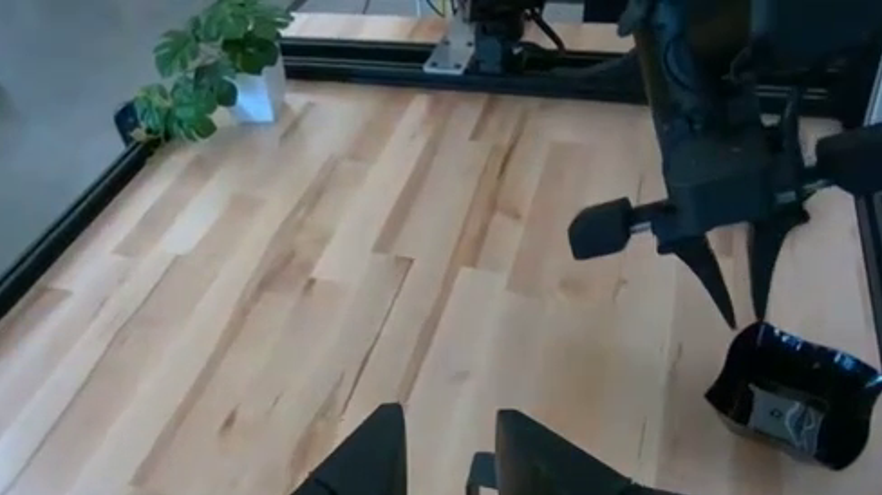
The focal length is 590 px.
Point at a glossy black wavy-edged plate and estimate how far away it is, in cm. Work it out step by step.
Position in the image: (792, 394)
Opposite edges: (775, 445), (816, 343)
Size in pixels = √((816 − 775)² + (445 − 343)²) = 110 px
Real size ≈ 7.5 cm
Depth = focal length × real size ÷ size in pixels = 590 × 7.5 ÷ 110 = 40.2 cm
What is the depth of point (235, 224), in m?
0.596
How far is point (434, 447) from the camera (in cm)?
41.6
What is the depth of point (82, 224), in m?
0.619
